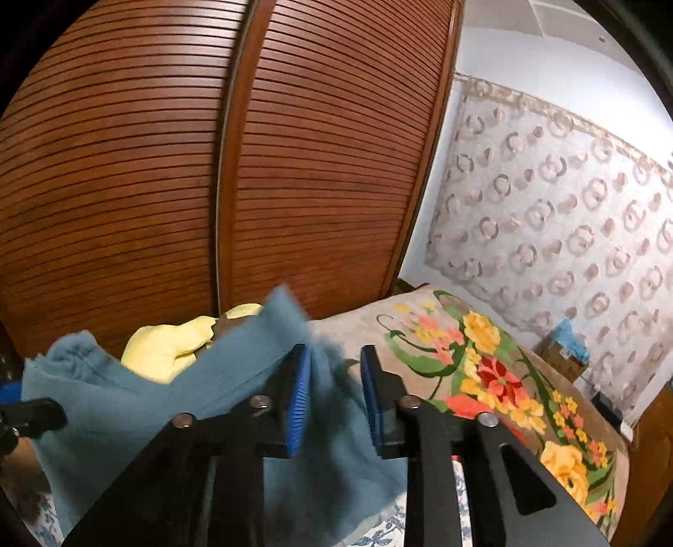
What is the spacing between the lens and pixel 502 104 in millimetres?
1189

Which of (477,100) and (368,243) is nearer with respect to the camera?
(368,243)

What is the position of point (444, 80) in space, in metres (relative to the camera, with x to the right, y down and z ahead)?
(0.415, -0.786, 0.701)

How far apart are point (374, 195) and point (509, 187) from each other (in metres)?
1.185

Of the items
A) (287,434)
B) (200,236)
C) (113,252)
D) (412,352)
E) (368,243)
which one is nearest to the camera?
(287,434)

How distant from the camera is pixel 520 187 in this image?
1.303 meters

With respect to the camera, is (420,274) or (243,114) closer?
(243,114)

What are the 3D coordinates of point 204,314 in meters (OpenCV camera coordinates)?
(-0.384, 0.075, 0.704)

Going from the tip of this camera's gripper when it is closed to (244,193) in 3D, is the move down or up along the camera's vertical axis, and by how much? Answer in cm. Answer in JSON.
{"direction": "up", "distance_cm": 25.7}

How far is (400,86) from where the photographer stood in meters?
0.629

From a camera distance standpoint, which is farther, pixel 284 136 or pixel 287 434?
pixel 284 136

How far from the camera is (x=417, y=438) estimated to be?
5.9 cm

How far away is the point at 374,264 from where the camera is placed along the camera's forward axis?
105.9 cm

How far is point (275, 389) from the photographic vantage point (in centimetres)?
8.3

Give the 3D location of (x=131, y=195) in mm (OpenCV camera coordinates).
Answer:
(-440, -201, 414)

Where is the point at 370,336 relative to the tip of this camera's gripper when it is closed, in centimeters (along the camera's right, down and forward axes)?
(10.6, 10.9, 66.1)

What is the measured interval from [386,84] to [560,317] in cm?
165.2

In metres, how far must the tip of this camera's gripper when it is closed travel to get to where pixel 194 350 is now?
0.377

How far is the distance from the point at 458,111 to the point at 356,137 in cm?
144.0

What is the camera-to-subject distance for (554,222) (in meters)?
1.172

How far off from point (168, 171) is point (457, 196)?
1785mm

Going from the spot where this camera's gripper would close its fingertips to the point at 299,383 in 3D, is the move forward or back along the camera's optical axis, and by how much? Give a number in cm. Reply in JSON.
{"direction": "back", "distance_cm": 4.1}

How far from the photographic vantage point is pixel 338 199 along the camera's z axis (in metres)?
0.753

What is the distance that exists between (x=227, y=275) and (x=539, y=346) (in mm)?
1864

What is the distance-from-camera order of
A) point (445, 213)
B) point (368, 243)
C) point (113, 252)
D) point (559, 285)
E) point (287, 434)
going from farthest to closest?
point (445, 213), point (559, 285), point (368, 243), point (113, 252), point (287, 434)

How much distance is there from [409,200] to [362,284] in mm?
393

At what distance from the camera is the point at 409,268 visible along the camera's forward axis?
2.061m
